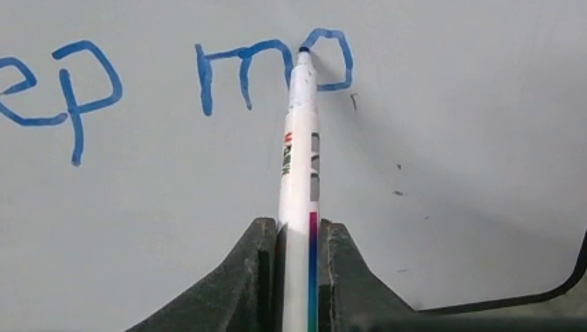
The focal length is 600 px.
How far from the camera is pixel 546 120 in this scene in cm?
21.5

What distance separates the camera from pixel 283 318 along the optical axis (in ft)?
0.391

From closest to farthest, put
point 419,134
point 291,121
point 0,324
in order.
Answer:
point 291,121 < point 419,134 < point 0,324

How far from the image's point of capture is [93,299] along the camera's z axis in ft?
0.856

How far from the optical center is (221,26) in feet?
0.613

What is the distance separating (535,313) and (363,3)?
20.9cm

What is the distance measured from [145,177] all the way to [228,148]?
0.109 ft

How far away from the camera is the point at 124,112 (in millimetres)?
205

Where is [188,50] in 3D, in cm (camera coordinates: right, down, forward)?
(-3.3, -3.7, 19.1)

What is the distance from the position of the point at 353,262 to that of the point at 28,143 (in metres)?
0.143

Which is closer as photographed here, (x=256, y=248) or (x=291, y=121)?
(x=256, y=248)

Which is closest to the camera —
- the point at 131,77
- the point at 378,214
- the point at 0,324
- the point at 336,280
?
the point at 336,280

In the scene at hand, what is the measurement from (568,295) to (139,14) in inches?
10.19

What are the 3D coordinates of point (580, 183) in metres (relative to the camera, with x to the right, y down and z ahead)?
(0.116, 0.007, 0.235)

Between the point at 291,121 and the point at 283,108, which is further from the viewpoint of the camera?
the point at 283,108

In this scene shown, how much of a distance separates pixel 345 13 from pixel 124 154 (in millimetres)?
92

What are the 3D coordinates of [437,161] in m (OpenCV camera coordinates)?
(0.055, -0.002, 0.225)

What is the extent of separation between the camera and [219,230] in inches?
9.48

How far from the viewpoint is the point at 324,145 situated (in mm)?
218

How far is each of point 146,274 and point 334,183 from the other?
9.0cm

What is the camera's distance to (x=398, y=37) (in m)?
0.192

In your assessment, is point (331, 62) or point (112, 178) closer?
point (331, 62)

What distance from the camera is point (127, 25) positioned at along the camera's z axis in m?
0.185
